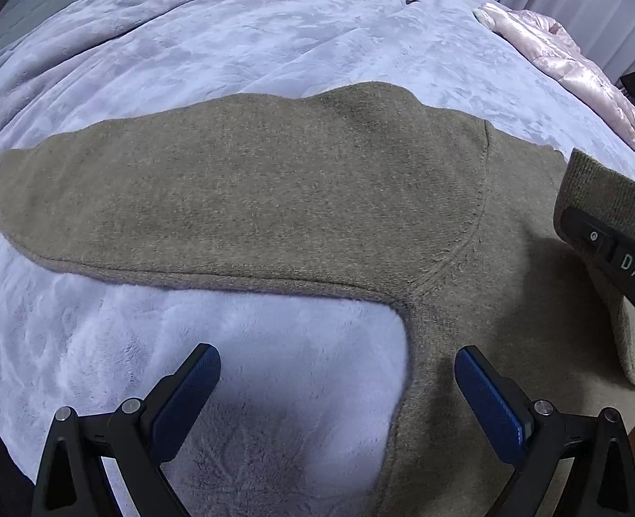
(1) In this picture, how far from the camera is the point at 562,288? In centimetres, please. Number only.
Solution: 14.5
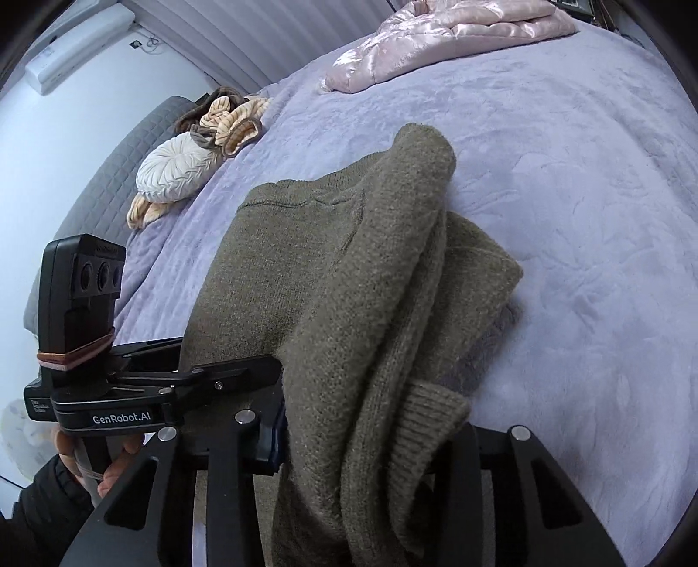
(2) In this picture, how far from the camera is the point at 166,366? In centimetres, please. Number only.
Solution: 15.8
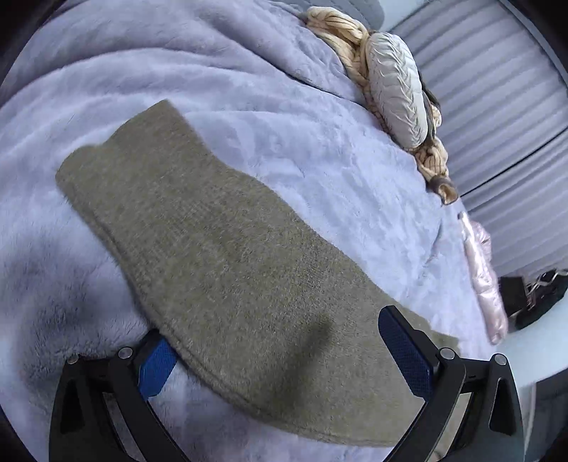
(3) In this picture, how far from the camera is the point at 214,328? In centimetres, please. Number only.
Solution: 8.6
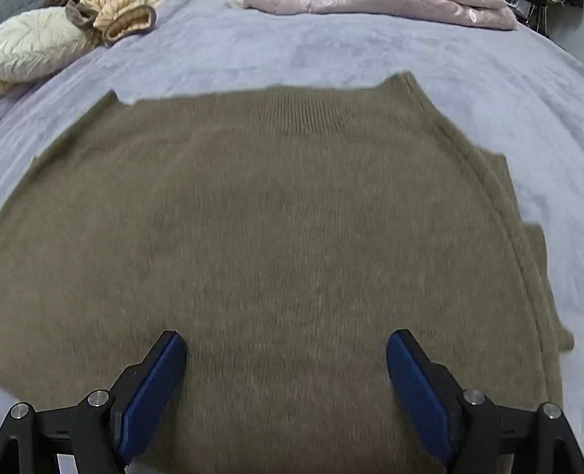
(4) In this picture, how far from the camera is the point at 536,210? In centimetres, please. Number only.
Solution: 16.7
